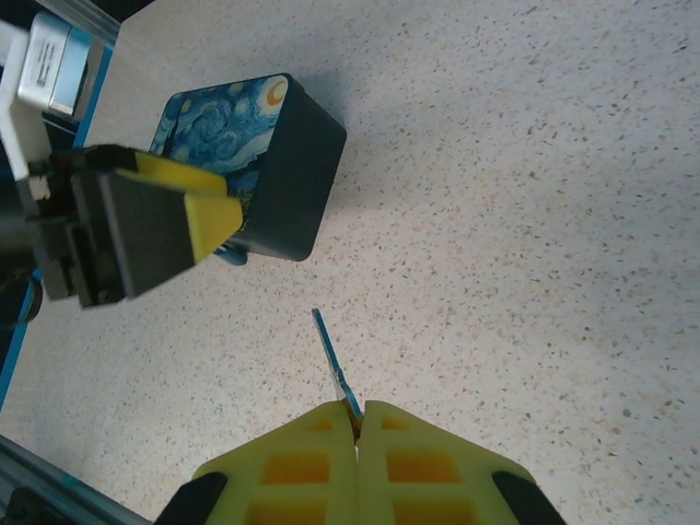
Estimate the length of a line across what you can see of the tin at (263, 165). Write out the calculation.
Actual span ≈ 16.0 cm
Opposite edges: (212, 87), (314, 241)
Apparent span = √((314 − 212)² + (241 − 87)²) = 185 px
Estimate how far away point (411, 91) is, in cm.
34.1
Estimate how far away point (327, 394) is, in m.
0.308
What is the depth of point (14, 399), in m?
0.597
